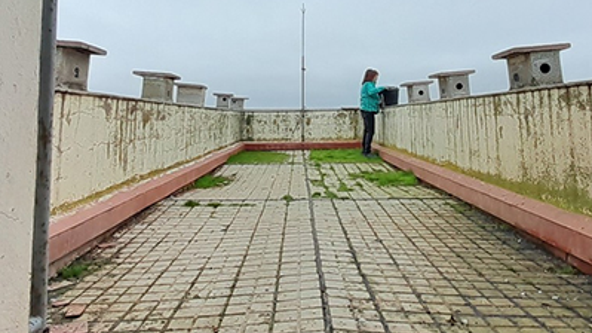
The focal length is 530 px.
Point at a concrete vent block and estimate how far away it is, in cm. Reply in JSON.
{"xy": [534, 64], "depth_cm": 396.9}
